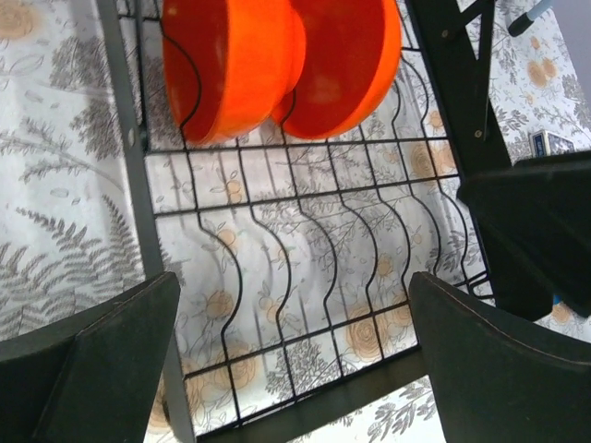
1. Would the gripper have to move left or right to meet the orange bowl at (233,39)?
Left, that's it.
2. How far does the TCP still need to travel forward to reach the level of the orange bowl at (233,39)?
About 9.2 centimeters, forward only.
